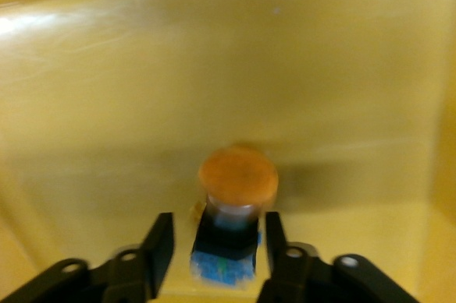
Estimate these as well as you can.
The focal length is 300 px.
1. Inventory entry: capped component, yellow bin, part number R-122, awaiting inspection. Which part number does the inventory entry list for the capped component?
The part number listed is R-122.
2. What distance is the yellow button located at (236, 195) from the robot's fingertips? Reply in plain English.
Estimated at 0.034 meters.
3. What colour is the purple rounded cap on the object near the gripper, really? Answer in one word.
Orange
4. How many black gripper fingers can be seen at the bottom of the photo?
There are two black gripper fingers.
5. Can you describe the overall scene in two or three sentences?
A robotic gripper reaches into a smooth, yellow container. A slightly blurry object with a rounded cap, a dark body and a blue lower part is near the gripper's fingers. The rest of the container looks empty.
